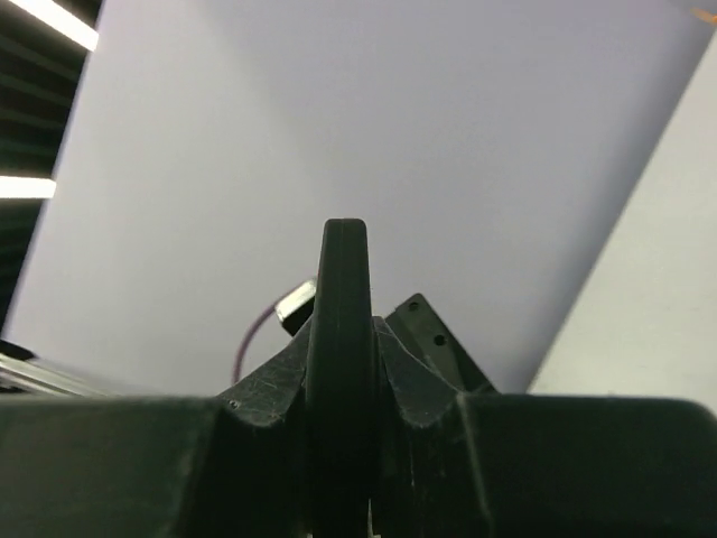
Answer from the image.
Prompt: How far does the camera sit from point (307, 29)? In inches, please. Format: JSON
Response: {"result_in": 28.0}

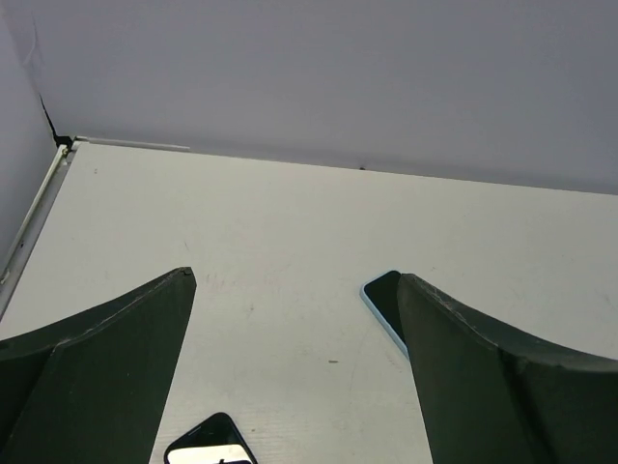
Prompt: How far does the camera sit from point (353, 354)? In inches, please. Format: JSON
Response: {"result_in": 19.2}

